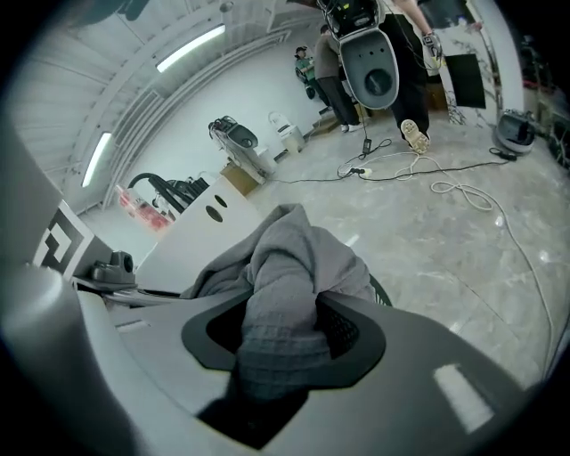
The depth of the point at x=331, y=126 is 7.2 ft.
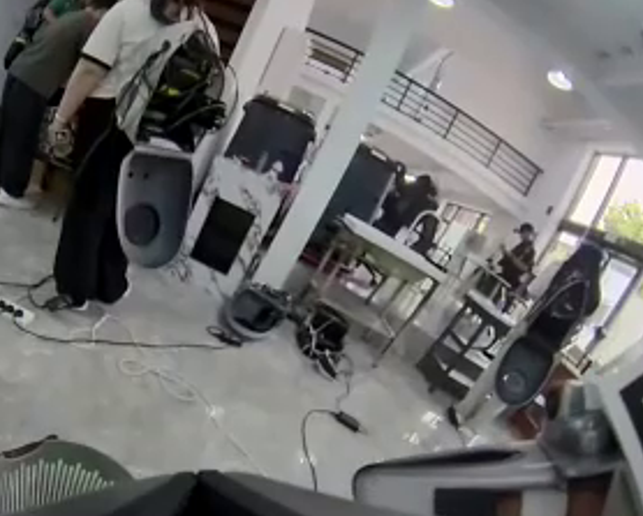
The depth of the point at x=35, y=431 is 2.2 ft.
